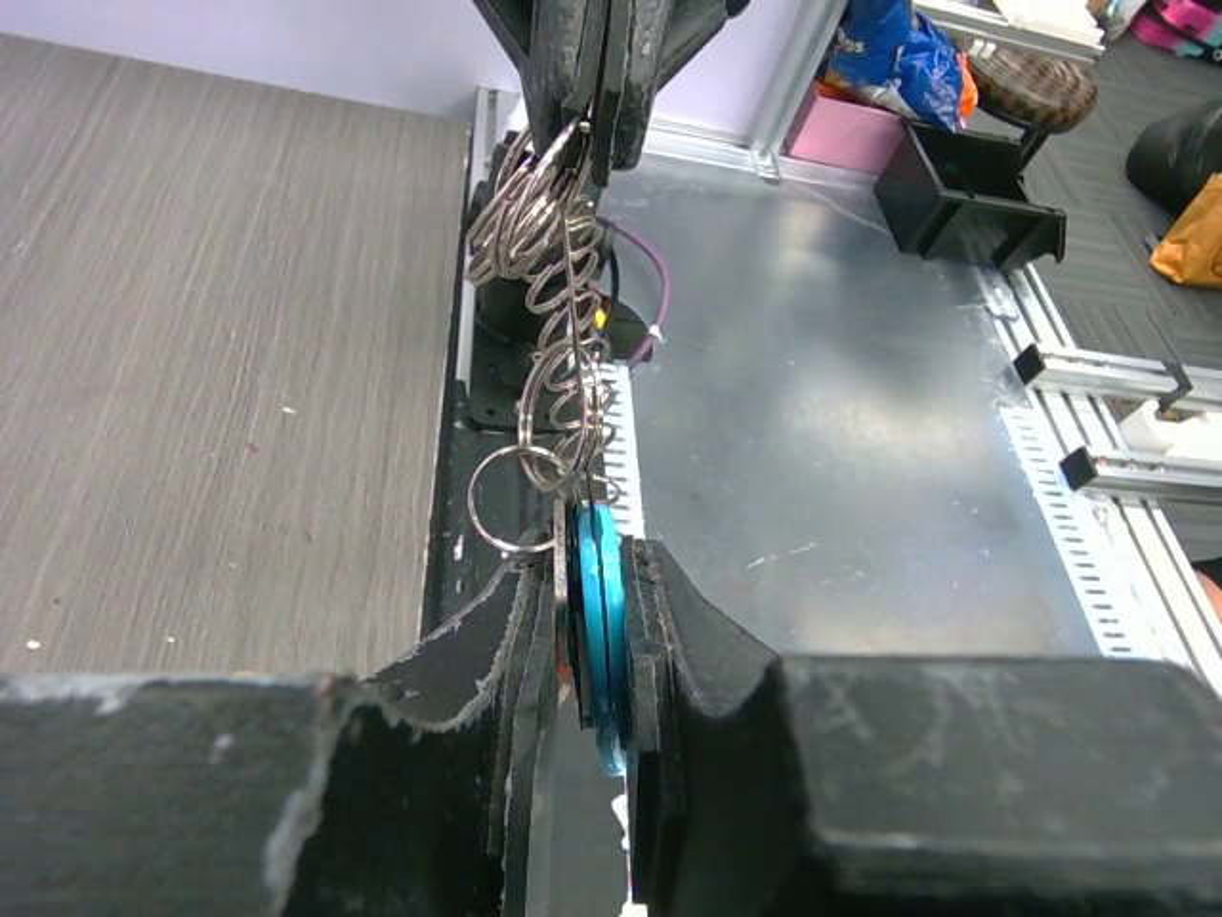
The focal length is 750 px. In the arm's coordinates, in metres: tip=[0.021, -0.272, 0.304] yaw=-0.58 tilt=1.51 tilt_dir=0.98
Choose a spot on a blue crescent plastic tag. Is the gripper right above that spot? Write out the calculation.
Blue crescent plastic tag: at (598, 631)
Going straight down, the gripper lands at: (479, 827)
Offset right in the image ≈ -0.006 m, ignoring height (the point only appears right of the landing spot because of the viewpoint)
Offset up in the image ≈ -0.030 m, ignoring height (the point only appears above the landing spot because of the viewpoint)
Image right, in the arm's axes = (cos(yaw), sin(yaw)) = (cos(-0.58), sin(-0.58)) = (0.836, -0.548)
Image up, in the arm's axes = (-sin(yaw), cos(yaw)) = (0.548, 0.836)
Move = offset right × image right + offset up × image up = -0.006 × (0.836, -0.548) + (-0.030) × (0.548, 0.836) = (-0.021, -0.022) m
Target = tip + move = (0.021, -0.272) + (-0.021, -0.022) = (0.000, -0.294) m
Length of the move = √((-0.021)² + (-0.022)²) = 0.030 m
Lined up (within 0.02 m)? 0.030 ≥ 0.02, so no
